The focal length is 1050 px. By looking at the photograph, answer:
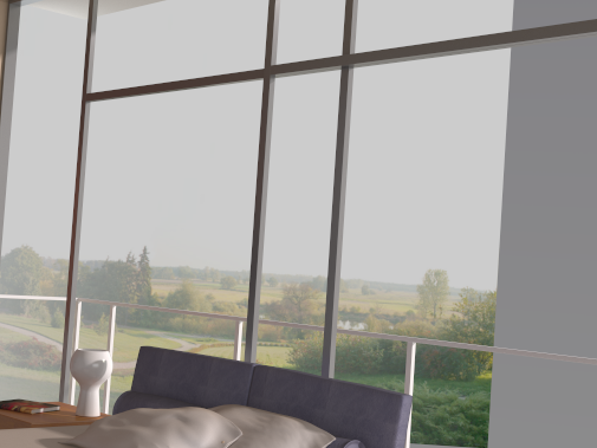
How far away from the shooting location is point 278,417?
4.21 meters

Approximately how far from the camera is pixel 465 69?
2502cm

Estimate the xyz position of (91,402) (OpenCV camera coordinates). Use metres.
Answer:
(-1.06, 0.92, 5.32)

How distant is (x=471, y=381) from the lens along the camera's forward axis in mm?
24729

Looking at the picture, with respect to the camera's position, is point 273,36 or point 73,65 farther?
point 73,65

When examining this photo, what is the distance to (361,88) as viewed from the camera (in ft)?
81.1

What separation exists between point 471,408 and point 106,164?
10.1 metres

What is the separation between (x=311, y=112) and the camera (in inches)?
967

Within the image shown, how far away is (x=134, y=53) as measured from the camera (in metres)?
24.2

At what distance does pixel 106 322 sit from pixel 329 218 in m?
5.68

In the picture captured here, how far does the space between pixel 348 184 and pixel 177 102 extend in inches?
173

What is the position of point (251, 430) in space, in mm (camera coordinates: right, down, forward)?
(-189, 821, 4162)

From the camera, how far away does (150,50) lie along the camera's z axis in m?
24.2

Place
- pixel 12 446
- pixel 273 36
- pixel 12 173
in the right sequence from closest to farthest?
pixel 12 446 → pixel 273 36 → pixel 12 173

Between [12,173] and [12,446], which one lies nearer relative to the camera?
[12,446]

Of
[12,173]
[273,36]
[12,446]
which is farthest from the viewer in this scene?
[12,173]

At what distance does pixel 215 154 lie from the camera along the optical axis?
24.3 metres

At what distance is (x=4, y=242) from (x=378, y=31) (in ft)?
32.9

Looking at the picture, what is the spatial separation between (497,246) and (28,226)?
10.9 m

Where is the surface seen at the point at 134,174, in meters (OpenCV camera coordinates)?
(-3.80, -1.15, 24.05)

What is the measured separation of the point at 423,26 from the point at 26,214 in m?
10.3

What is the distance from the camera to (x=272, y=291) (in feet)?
79.7
